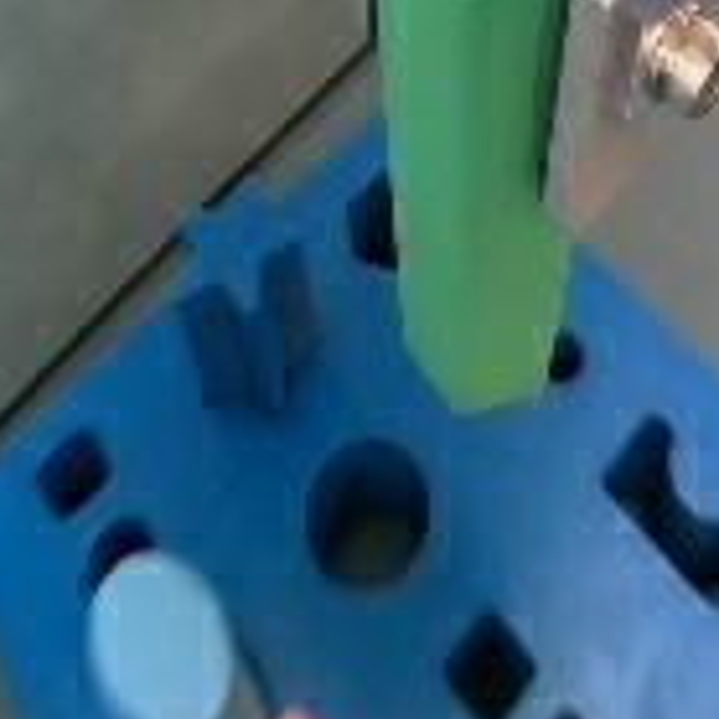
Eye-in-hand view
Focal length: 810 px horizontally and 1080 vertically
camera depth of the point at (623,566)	26.2 cm
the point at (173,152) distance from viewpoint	39.4 cm
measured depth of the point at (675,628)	25.3 cm
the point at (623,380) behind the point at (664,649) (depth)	4.0 cm
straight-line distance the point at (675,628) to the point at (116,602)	16.5 cm
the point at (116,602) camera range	22.3 cm
